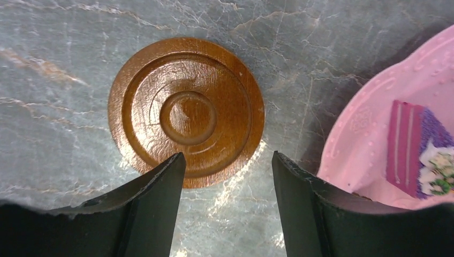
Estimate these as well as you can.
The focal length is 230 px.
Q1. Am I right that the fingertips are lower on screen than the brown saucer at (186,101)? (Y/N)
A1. Y

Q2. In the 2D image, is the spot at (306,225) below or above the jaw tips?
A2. below

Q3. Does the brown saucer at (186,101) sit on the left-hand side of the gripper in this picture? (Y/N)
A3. Y

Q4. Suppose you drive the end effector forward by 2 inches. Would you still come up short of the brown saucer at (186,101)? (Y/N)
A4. N

